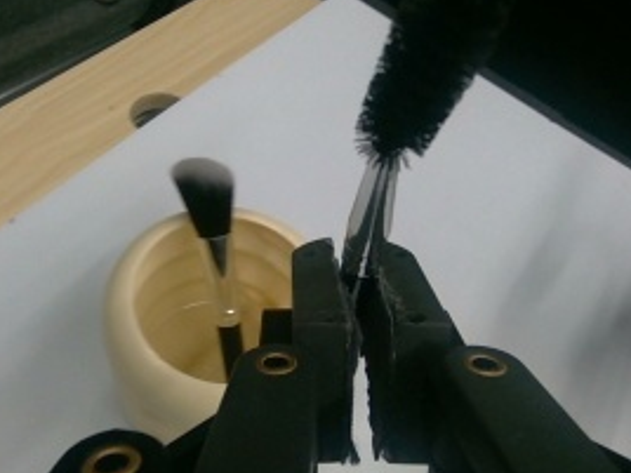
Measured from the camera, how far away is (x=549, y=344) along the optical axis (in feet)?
1.169

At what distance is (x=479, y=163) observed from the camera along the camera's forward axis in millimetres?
436

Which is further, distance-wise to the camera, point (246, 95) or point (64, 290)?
point (246, 95)

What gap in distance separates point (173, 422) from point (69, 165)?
0.241 m

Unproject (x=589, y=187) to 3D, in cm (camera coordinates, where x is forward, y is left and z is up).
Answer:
(45.3, -24.0, 4.3)

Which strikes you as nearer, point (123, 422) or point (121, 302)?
point (121, 302)

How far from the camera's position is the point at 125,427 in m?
0.262

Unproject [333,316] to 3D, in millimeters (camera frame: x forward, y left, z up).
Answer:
(84, -3, -13)

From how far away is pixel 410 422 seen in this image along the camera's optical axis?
81mm

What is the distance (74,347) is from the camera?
278mm

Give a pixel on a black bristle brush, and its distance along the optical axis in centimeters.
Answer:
(429,48), 7.6 centimeters

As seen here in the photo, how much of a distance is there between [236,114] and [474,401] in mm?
364

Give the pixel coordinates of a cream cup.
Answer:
[149, 321]

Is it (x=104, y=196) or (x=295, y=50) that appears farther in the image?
(x=295, y=50)

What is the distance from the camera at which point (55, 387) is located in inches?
10.42

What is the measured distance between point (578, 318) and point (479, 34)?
356 mm

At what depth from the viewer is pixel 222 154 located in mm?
376

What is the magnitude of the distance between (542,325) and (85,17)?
1.391 metres

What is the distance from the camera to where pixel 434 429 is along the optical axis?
7.5cm

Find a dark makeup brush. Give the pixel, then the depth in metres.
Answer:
(208, 196), 0.209 metres
